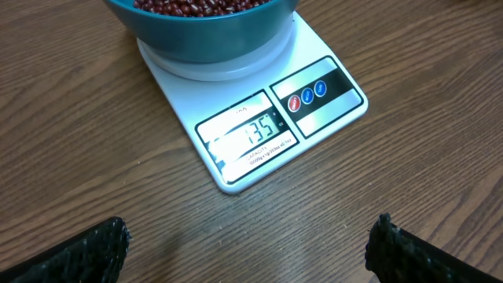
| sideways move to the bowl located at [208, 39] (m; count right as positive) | -0.027 |
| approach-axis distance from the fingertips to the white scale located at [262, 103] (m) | 0.137 |
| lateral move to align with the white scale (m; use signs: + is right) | +0.009 |
